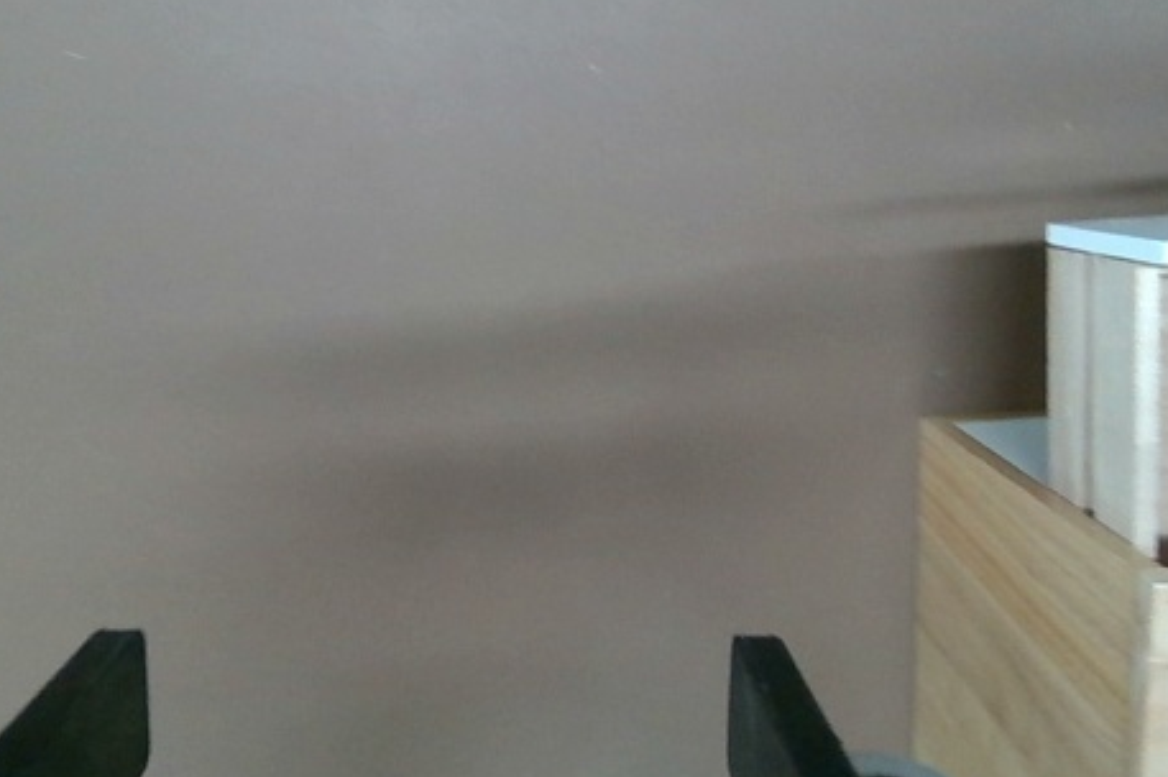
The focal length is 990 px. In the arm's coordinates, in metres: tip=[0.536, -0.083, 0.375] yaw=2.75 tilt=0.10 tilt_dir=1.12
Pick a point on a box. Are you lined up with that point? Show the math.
Box: pixel (1072, 683)
Spot straight below the gripper: (488, 262)
Gap right in the picture ≈ 0.241 m
Gap up in the picture ≈ -0.153 m
Picture right, in the arm's axes = (cos(yaw), sin(yaw)) = (cos(2.75), sin(2.75)) = (-0.924, 0.382)
Picture up, in the arm's axes = (-sin(yaw), cos(yaw)) = (-0.382, -0.924)
Move = gap right × picture right + gap up × picture up = 0.241 × (-0.924, 0.382) + (-0.153) × (-0.382, -0.924) = (-0.164, 0.233) m
Goal = tip + move = (0.536, -0.083) + (-0.164, 0.233) = (0.372, 0.150) m
Distance to move = √((-0.164)² + 0.233²) = 0.285 m
Lined up (within 0.02 m)? 0.285 ≥ 0.02, so no
